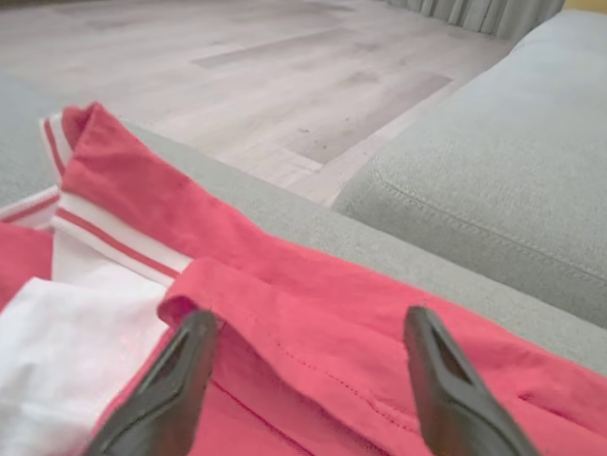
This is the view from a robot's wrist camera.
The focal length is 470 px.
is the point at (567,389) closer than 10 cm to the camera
No.

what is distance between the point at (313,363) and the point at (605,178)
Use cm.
~45.6 cm

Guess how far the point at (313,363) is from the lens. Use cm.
Somewhere near 16.4 cm.

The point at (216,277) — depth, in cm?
Around 17.2 cm.

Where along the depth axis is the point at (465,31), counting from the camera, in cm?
It's about 316.9 cm away.

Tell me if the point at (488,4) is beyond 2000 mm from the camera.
Yes.

